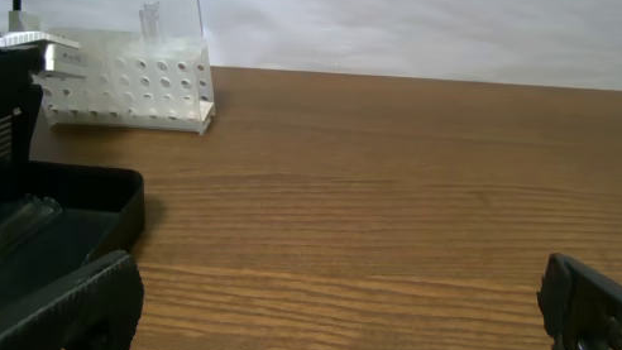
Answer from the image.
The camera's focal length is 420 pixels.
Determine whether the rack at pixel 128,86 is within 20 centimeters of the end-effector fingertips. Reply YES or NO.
NO.

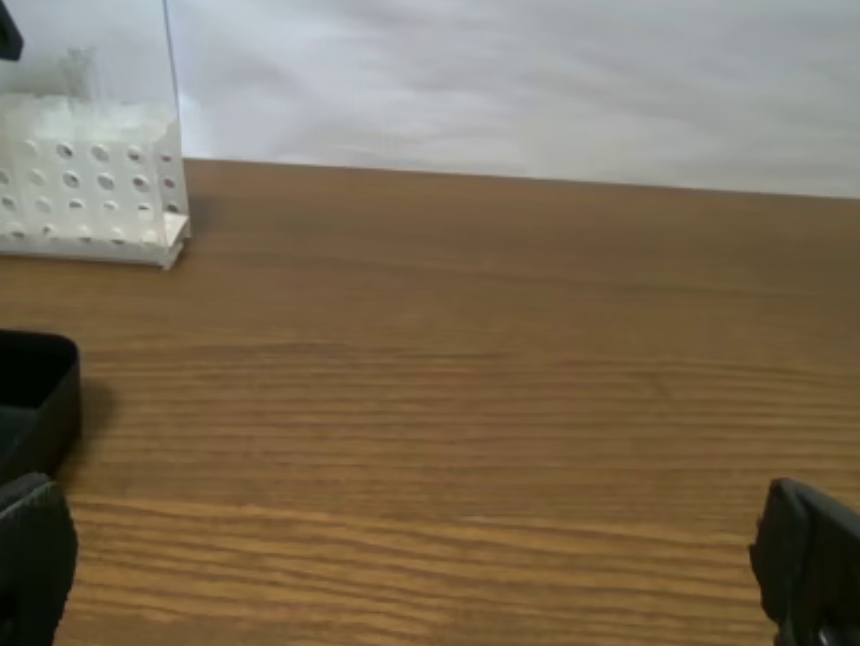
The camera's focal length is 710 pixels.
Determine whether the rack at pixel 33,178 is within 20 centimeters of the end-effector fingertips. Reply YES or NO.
NO.

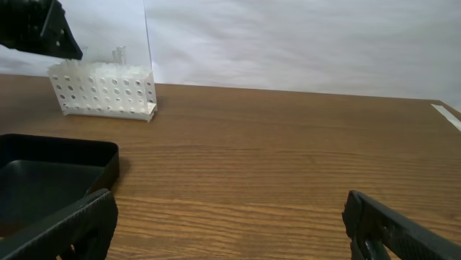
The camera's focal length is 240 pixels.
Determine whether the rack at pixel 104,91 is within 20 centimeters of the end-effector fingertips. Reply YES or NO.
NO.

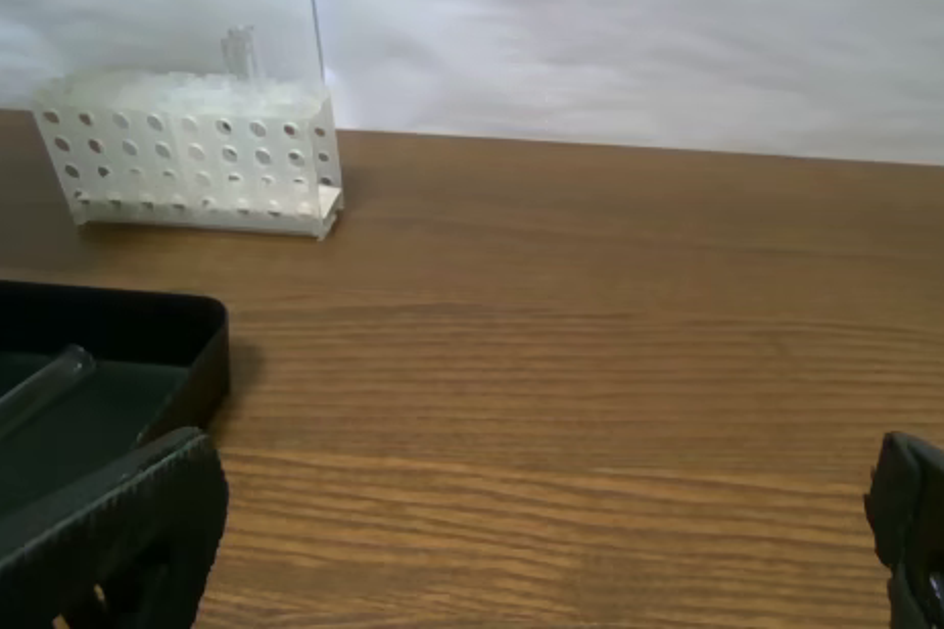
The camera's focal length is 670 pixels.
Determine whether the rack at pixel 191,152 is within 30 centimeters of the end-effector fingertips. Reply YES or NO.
NO.

